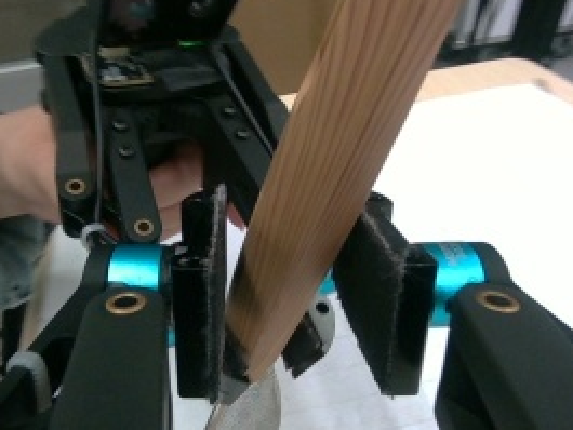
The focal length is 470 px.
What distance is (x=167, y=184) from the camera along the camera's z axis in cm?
18.1

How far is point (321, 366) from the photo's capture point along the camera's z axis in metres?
0.275

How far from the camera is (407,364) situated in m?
0.081

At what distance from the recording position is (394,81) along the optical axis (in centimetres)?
7.1

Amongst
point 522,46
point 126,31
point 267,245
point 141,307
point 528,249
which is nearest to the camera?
point 141,307

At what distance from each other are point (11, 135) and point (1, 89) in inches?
93.59

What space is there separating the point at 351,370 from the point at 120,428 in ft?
0.795

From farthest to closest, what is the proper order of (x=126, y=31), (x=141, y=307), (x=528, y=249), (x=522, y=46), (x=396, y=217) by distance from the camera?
(x=522, y=46)
(x=396, y=217)
(x=528, y=249)
(x=126, y=31)
(x=141, y=307)

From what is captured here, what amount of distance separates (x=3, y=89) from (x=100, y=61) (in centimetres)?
244.2

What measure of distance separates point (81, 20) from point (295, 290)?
0.413ft

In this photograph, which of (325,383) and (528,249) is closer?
(325,383)

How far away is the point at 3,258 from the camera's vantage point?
246 mm

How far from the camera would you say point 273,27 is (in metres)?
1.739

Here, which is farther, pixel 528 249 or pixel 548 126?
pixel 548 126

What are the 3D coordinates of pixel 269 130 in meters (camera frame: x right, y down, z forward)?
(-0.006, -0.029, 0.162)

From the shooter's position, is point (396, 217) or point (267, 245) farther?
point (396, 217)

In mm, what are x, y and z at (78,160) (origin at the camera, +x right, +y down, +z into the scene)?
(-59, -15, 127)

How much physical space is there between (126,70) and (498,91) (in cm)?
48.5

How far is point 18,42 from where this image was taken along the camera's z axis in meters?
2.250

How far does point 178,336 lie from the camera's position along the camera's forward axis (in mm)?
72

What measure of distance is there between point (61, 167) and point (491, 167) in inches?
15.13

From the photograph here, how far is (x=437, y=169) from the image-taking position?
424mm

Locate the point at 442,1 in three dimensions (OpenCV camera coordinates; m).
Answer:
(0.021, -0.029, 0.065)
